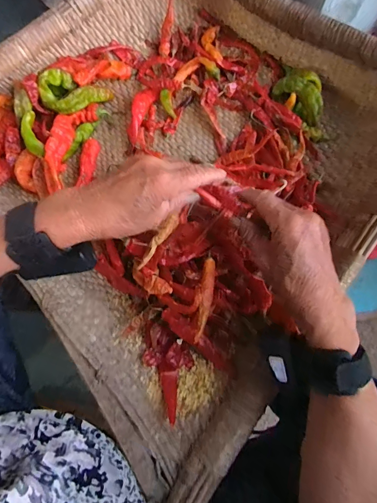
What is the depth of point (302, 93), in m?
0.55
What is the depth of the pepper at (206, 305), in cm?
37.8
